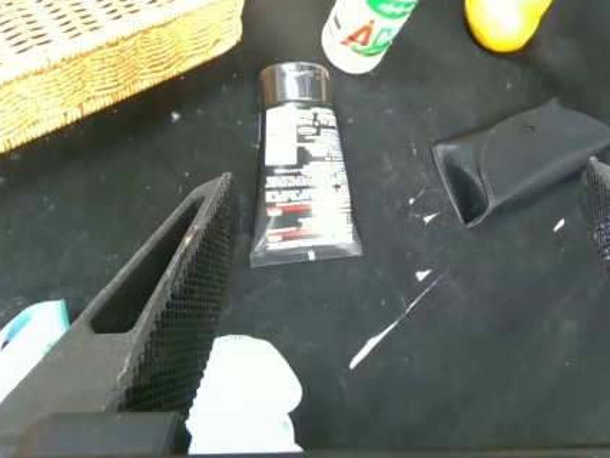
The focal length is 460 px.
- Planning a pinch grasp on the black pouch near [524, 158]: how wide is it, in centimetres?
- 6.7 cm wide.
- As seen in the photo, which lies farther from the camera: the grey-capped tube near [302, 165] or the black pouch near [524, 158]?
- The black pouch, by depth.
- What's the z-distance of the white drink bottle near [378, 7] from the camera, in centimetres?
- Estimated at 30.8 cm.
